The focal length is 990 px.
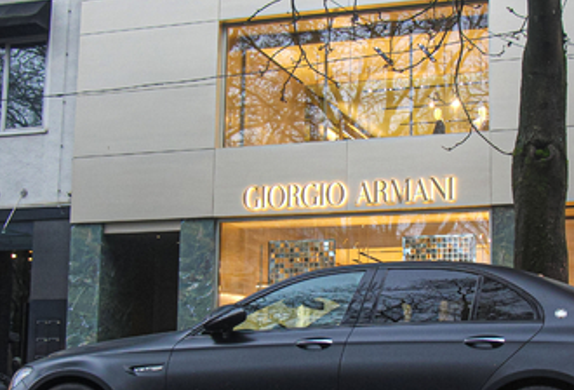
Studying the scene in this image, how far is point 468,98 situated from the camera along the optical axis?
15086 mm

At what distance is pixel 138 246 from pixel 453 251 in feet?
19.1

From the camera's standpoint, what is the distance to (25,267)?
18.2 meters

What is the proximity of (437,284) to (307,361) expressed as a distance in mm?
966

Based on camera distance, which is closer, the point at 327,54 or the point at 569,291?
the point at 569,291

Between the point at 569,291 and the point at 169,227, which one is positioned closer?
the point at 569,291

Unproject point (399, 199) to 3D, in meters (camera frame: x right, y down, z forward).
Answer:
(1.71, 0.07, 15.08)

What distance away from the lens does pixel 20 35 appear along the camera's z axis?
1862cm

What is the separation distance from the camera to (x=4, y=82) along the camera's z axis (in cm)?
1870

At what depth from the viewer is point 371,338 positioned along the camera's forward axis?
6146 mm

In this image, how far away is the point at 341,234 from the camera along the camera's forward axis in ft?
50.8

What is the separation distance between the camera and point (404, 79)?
15.6 meters

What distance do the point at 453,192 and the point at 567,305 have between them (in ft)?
29.3

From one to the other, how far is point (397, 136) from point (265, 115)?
234cm

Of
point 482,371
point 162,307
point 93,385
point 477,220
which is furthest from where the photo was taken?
point 162,307

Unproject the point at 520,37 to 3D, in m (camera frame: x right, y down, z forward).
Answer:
(3.51, -2.36, 14.74)

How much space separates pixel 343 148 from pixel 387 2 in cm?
243

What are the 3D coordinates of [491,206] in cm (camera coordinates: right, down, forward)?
(304, 17, 1462)

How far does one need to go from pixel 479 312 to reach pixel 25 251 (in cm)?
1332

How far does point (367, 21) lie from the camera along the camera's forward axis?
1597cm

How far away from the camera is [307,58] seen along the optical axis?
16.0m

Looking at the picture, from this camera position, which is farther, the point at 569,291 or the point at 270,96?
the point at 270,96

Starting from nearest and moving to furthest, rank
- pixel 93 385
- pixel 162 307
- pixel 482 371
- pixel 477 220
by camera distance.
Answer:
1. pixel 482 371
2. pixel 93 385
3. pixel 477 220
4. pixel 162 307
